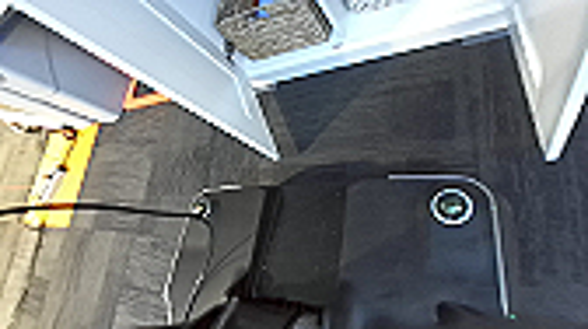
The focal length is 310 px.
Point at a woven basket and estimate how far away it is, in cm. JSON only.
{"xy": [271, 26], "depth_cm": 93.7}
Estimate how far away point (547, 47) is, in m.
0.469
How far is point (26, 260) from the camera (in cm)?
171.3
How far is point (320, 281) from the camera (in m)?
0.562
